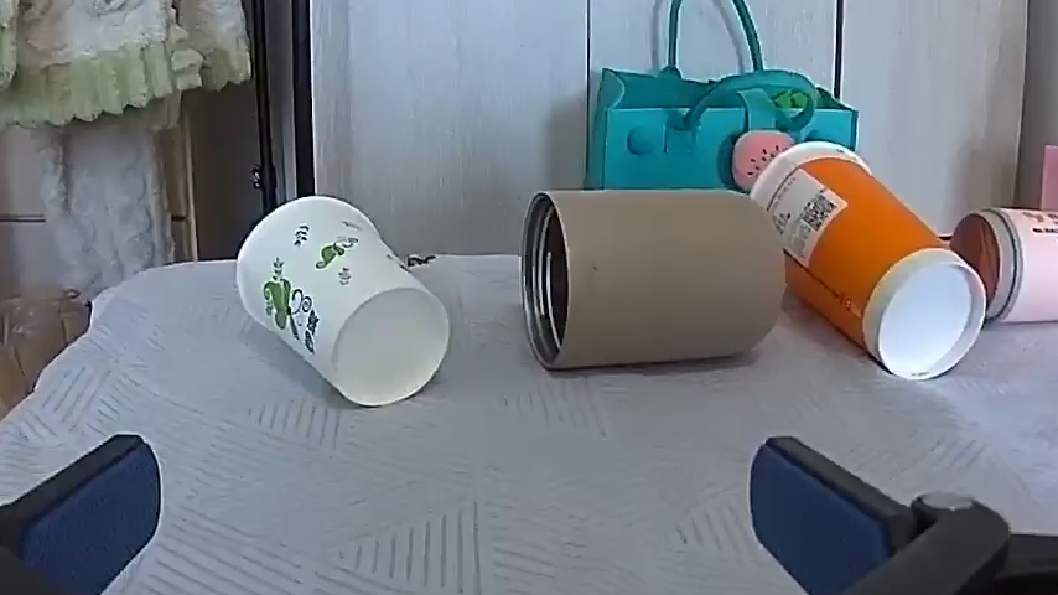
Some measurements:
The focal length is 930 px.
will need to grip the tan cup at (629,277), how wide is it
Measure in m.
0.070 meters

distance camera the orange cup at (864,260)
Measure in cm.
It's roughly 38.5 centimeters from the lens.

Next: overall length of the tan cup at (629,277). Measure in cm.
I make the tan cup at (629,277) about 11.7 centimeters.

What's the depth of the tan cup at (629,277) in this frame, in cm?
It's 36.0 centimeters away.

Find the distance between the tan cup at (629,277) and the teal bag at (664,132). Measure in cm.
Best guess: 60.4 centimeters.

